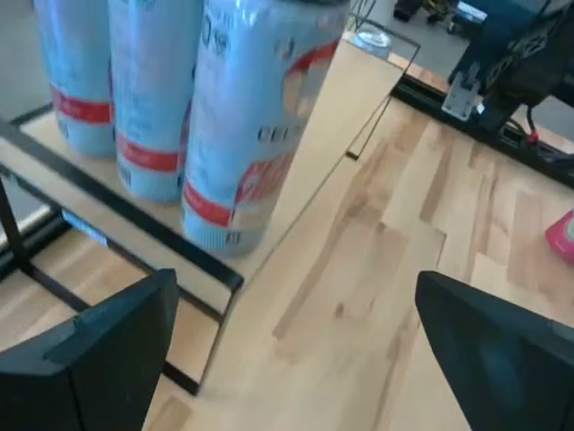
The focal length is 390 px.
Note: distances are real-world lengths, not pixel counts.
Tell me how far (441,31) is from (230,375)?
395.7 centimetres

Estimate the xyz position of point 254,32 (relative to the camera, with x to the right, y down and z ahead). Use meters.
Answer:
(-0.012, -0.065, 0.138)

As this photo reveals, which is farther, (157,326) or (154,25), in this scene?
(154,25)

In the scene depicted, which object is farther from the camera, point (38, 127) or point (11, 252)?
point (11, 252)

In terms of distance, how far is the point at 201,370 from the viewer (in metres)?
0.336

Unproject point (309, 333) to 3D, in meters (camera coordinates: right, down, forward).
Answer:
(0.022, 0.118, 0.388)

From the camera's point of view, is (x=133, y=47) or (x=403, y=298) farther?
(x=403, y=298)

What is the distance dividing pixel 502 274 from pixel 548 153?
1.065 feet

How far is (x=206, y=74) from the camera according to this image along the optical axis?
0.160 m

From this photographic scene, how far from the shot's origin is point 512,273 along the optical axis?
52.5cm

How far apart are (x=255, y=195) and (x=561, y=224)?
1.770ft

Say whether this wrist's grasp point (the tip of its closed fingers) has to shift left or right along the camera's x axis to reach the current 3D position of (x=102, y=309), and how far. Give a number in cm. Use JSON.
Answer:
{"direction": "left", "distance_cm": 4.1}

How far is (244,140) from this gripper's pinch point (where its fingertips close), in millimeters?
85

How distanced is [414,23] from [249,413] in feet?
12.713

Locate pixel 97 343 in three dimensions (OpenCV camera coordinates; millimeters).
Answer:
(-32, 22, 63)

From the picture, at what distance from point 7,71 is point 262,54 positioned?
216.1cm

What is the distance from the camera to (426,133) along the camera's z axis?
0.696m

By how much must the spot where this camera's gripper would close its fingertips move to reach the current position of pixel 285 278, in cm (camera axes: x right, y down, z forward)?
(-0.6, 4.8, 31.2)

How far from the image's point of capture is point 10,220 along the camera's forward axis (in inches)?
11.73

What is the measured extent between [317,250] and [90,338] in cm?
40.1

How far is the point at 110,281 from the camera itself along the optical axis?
0.363m

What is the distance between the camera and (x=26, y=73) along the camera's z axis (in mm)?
1767

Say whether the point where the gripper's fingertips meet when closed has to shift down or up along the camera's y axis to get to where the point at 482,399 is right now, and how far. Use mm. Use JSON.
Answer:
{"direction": "down", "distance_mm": 18}

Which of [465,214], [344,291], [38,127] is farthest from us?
[465,214]

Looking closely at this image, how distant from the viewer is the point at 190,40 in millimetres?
174

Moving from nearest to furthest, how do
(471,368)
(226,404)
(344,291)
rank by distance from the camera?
1. (471,368)
2. (226,404)
3. (344,291)

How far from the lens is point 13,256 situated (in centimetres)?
33.5
